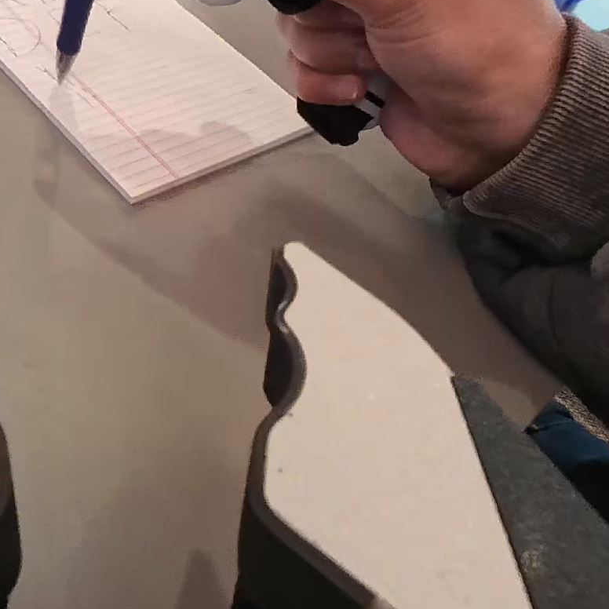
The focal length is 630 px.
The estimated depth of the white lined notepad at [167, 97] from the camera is 12 inches.
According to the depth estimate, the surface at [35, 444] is 7 inches from the camera.
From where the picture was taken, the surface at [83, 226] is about 9 inches away.
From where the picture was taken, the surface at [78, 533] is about 7 inches away.
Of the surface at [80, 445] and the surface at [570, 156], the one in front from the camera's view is the surface at [80, 445].
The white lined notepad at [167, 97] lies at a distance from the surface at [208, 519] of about 8 inches.
